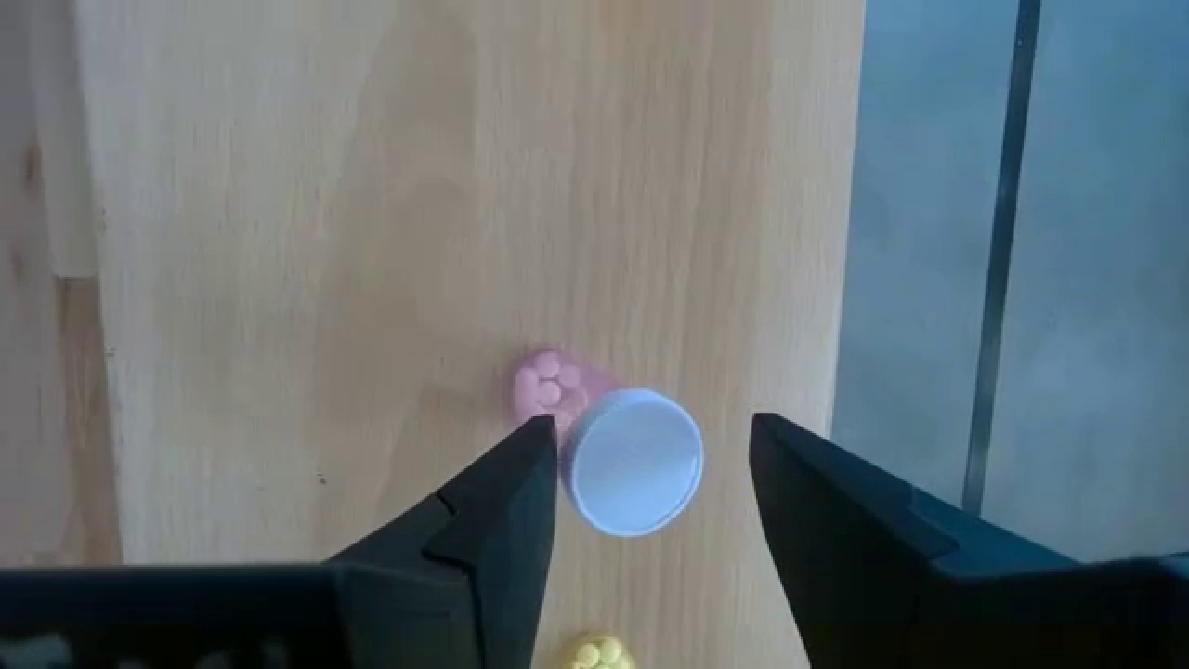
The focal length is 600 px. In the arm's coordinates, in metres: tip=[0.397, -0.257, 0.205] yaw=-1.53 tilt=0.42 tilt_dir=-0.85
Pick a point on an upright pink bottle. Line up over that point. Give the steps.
Upright pink bottle: at (548, 387)
Going straight down, the gripper lands at: (661, 435)
Error right in the picture: about -0.008 m
Error up in the picture: about -0.002 m
Picture right, in the arm's axes = (cos(yaw), sin(yaw)) = (cos(-1.53), sin(-1.53)) = (0.041, -0.999)
Picture up, in the arm's axes = (-sin(yaw), cos(yaw)) = (0.999, 0.041)
Move = error right * picture right + error up * picture up = -0.008 * (0.041, -0.999) + (-0.002) * (0.999, 0.041) = (-0.002, 0.008) m
New position = tip + move = (0.397, -0.257) + (-0.002, 0.008) = (0.395, -0.249) m
Length of the move = sqrt((-0.002)^2 + 0.008^2) = 0.008 m
Already lined up (within 0.02 m)? 0.008 < 0.02, so yes
